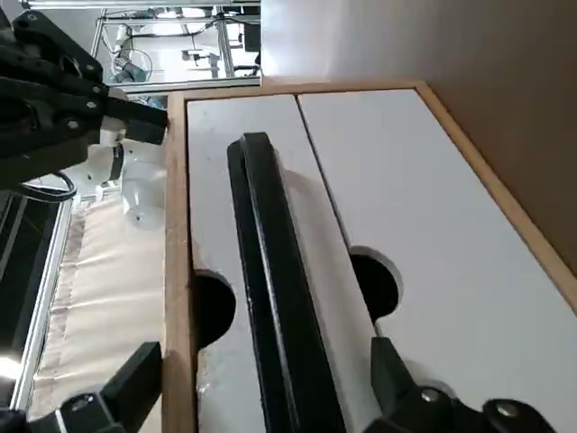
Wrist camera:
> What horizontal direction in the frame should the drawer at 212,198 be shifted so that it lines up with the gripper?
right
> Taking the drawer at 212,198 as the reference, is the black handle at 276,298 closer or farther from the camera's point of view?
closer
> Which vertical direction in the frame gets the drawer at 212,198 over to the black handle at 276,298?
down
